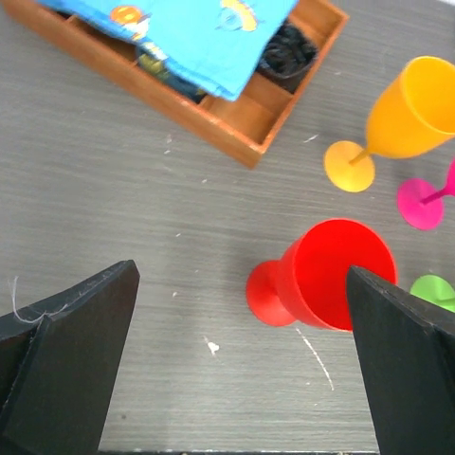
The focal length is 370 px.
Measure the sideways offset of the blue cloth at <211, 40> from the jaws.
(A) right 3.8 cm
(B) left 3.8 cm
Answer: B
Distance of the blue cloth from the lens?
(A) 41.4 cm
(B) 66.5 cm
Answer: A
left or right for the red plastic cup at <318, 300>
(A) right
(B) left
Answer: A
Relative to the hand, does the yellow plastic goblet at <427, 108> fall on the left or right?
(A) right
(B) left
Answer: A
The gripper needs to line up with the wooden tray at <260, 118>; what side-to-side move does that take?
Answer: right 1.8 cm
